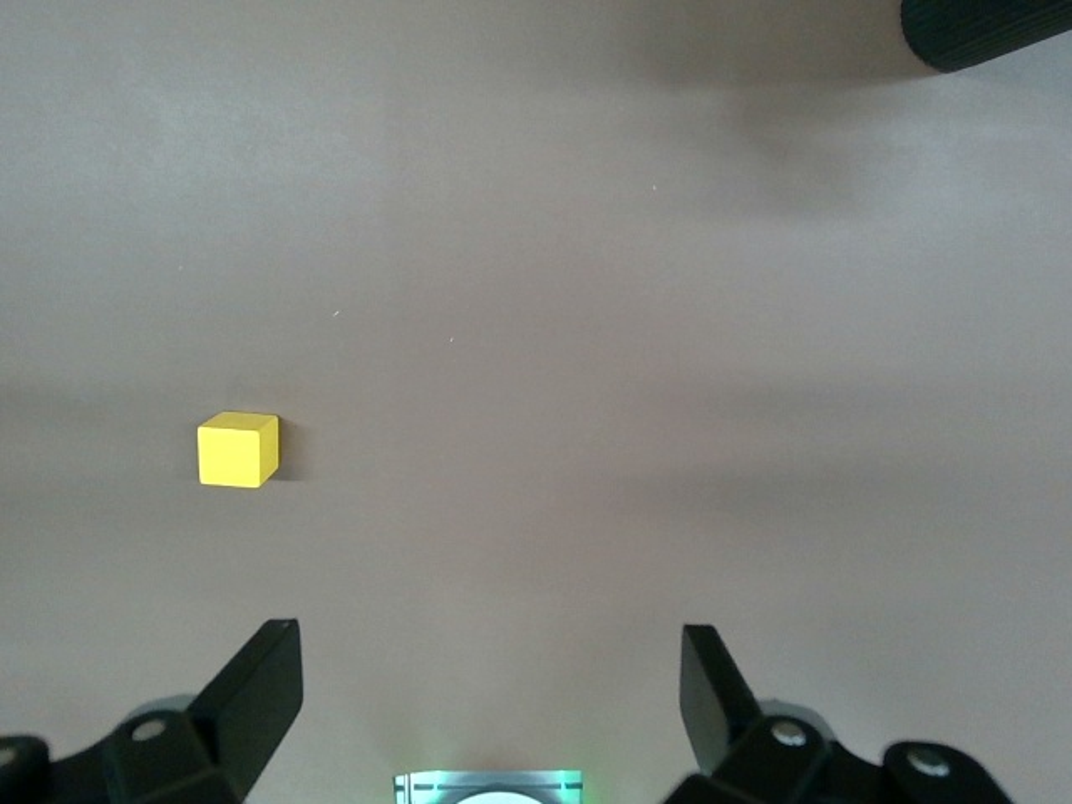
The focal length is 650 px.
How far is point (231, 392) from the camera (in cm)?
56.1
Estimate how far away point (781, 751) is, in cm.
10.0
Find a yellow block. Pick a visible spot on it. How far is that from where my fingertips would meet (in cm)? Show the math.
Where the fingertips would meet: pixel (497, 640), depth ≈ 16.4 cm
Yellow block: pixel (237, 443), depth ≈ 52.2 cm
Ahead = object depth − fingertip depth = 52.2 − 16.4 = 35.8 cm
Right of the fingertips ≈ -23.4 cm
Down from the fingertips ≈ -2.9 cm
Distance = √(ahead² + right² + down²) = √(35.8² + (-23.4)² + (-2.9)²) = 42.9 cm
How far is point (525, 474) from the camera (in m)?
0.59
